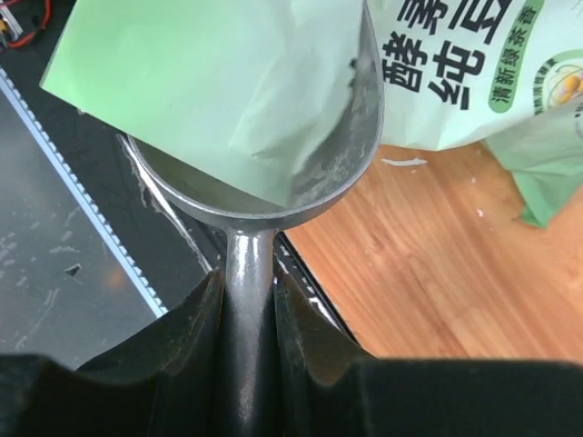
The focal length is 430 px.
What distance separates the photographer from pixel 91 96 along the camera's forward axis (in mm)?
112

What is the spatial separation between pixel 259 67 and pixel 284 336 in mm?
76

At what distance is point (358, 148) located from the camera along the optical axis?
0.140m

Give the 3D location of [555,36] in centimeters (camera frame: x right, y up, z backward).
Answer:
(12.2, 8.5, -20.7)

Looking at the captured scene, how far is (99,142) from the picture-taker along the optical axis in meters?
0.361

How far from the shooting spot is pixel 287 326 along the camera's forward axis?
100mm

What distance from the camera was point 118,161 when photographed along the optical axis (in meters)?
0.361

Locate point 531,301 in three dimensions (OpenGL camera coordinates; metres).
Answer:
(0.191, -0.067, -0.350)

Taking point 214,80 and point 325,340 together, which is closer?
point 325,340

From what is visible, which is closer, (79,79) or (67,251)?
(79,79)

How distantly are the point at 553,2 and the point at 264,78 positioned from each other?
15.9 centimetres

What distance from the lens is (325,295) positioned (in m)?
0.364

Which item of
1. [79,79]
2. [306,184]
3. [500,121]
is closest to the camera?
[79,79]

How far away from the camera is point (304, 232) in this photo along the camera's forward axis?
14.11 inches

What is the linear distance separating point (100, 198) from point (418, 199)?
266 millimetres

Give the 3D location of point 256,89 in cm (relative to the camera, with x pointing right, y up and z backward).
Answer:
(-1.0, 3.8, -12.7)

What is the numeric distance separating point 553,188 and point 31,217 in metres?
0.421

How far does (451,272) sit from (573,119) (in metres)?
0.142

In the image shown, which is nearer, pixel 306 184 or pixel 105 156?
pixel 306 184

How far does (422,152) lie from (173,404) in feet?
1.026

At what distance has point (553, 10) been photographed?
0.205m

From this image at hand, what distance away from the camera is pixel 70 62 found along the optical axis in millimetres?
108

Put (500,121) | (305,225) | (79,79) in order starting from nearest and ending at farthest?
(79,79), (500,121), (305,225)
